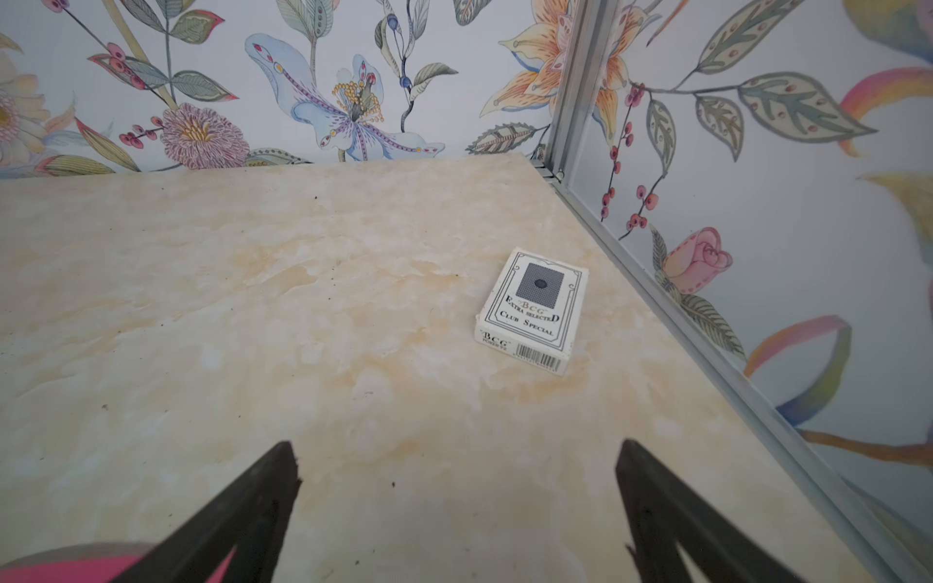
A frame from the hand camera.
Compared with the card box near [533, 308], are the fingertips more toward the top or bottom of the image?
Bottom
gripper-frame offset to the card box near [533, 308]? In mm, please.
55 mm right, then 36 mm down, then 143 mm forward
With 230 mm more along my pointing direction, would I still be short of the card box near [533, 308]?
No
